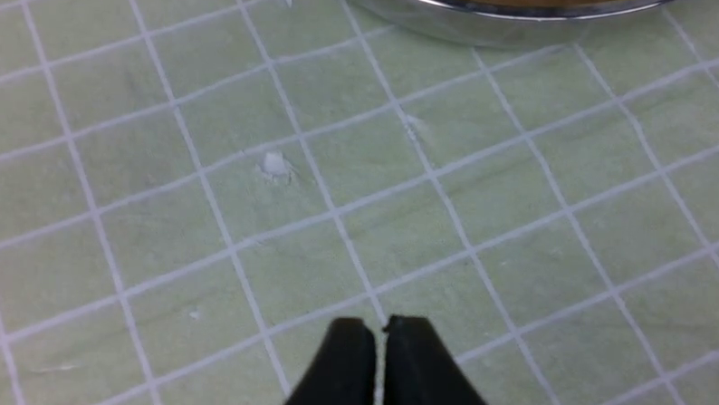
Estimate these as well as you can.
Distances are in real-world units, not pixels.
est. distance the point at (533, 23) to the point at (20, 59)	226 millimetres
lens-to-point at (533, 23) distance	322 millimetres
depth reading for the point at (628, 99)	375 millimetres
